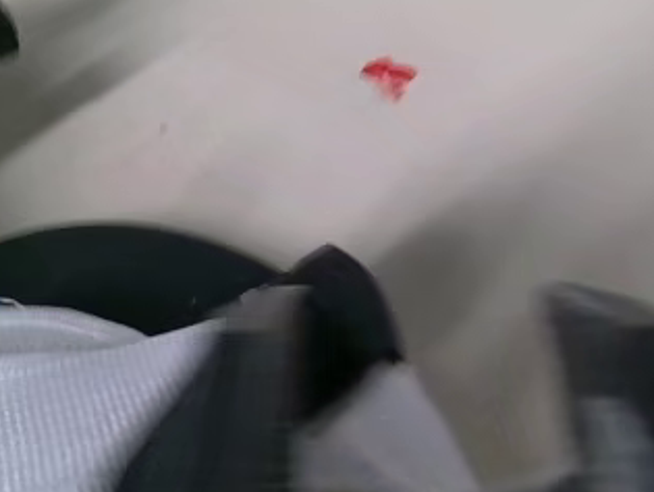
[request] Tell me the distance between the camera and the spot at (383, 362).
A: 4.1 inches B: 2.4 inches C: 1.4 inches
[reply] A
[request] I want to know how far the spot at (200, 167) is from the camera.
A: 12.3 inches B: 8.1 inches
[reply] B
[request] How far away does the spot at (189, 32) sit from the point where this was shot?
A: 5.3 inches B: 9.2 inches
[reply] B
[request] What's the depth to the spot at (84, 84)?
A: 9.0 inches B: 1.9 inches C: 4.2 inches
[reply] A
